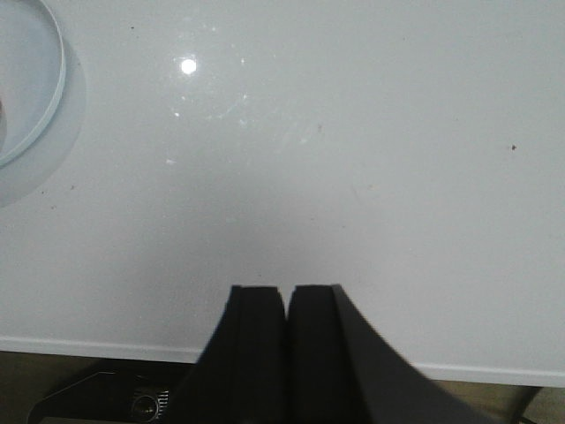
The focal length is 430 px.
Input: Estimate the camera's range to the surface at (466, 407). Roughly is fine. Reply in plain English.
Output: I'd estimate 7cm.
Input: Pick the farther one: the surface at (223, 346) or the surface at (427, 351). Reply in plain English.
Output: The surface at (427, 351), by depth.
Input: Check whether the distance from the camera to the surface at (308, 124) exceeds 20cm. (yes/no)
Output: yes
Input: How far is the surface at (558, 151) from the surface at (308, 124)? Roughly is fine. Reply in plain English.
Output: Roughly 19cm.
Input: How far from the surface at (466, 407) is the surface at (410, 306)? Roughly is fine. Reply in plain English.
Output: It's about 26cm.
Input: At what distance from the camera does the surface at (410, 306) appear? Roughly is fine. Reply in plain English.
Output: Somewhere near 31cm.
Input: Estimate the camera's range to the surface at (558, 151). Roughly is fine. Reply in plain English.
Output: Roughly 34cm from the viewpoint.
